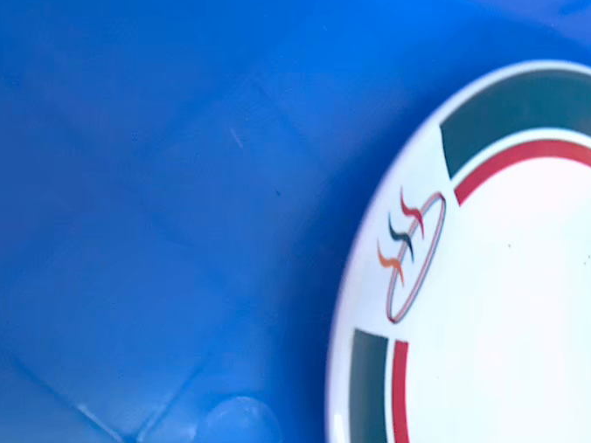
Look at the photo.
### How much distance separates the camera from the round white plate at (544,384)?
It's 16.4 cm away.

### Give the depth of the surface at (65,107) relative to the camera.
Approximately 13.2 cm.

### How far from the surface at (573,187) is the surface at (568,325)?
Best guess: 4.1 cm.

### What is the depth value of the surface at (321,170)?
Close to 15.1 cm.

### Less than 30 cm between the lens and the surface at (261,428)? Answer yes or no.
Yes

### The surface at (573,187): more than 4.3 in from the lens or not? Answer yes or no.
Yes

